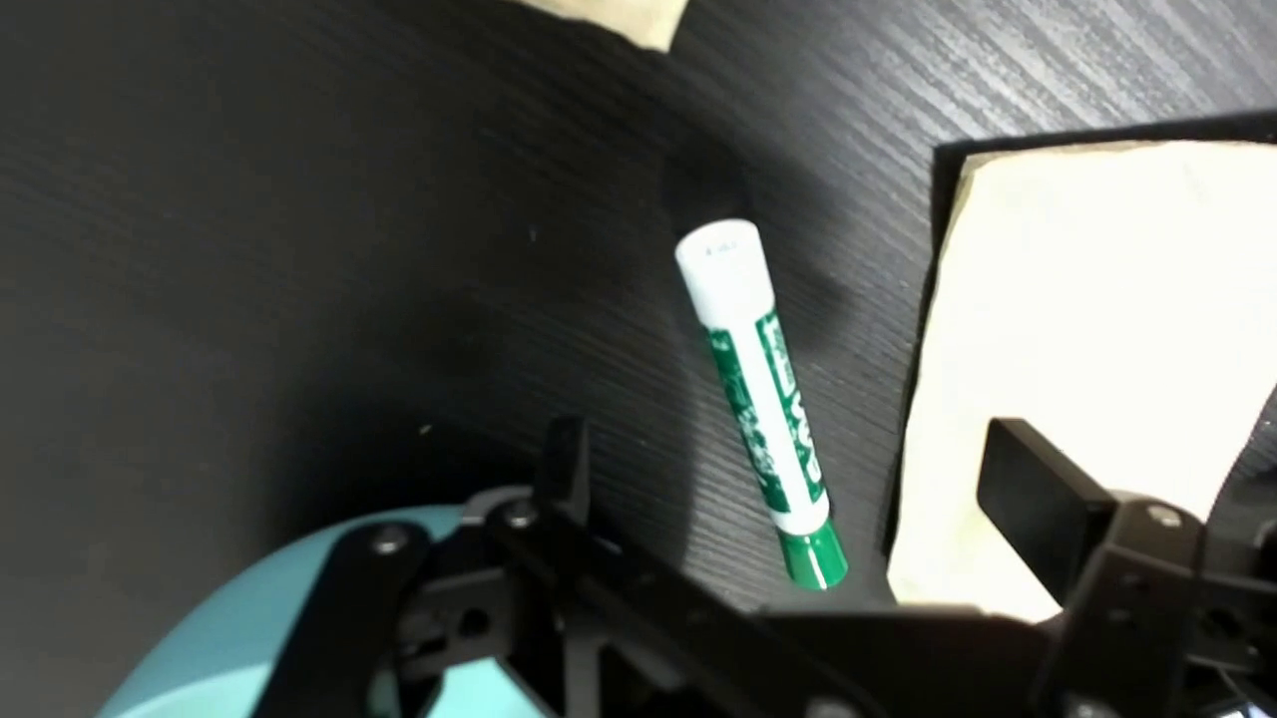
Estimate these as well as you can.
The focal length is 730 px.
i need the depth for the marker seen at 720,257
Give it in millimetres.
149
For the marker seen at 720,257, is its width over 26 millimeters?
No
